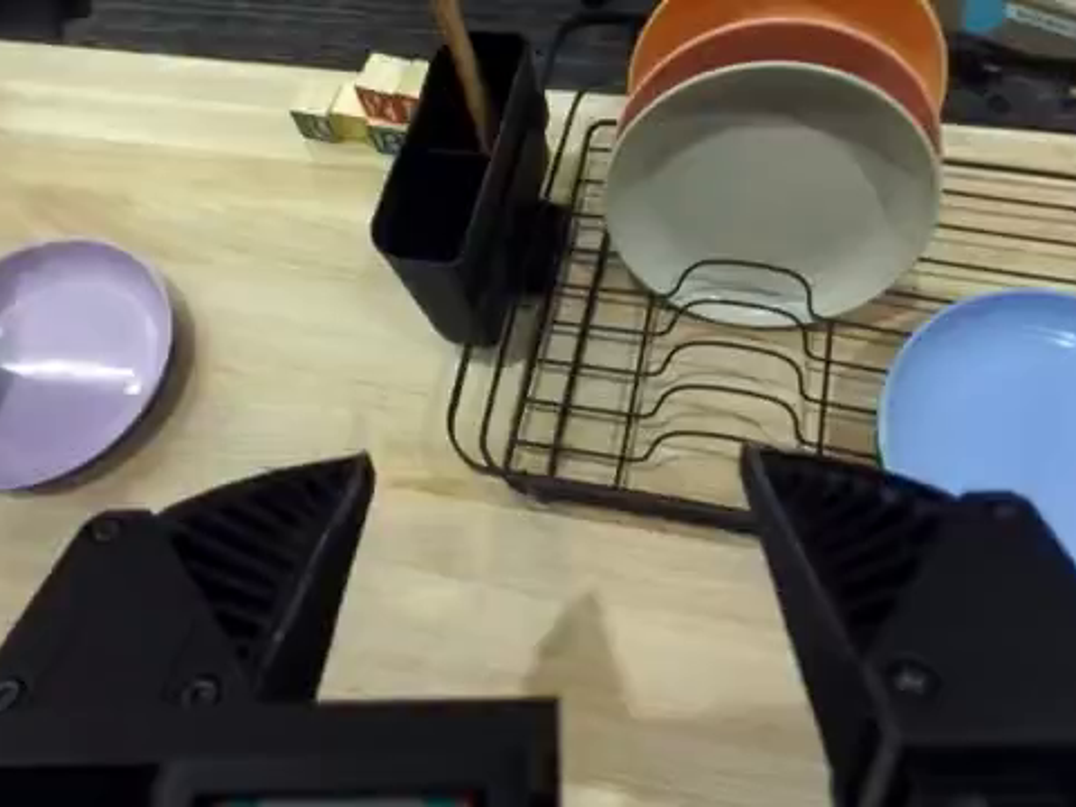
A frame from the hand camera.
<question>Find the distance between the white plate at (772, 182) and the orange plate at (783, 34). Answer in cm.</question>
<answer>Roughly 8.2 cm.</answer>
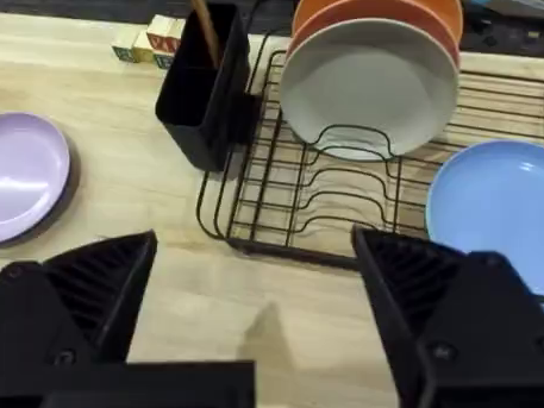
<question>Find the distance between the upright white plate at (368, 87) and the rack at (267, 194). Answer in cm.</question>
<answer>Roughly 16.0 cm.</answer>
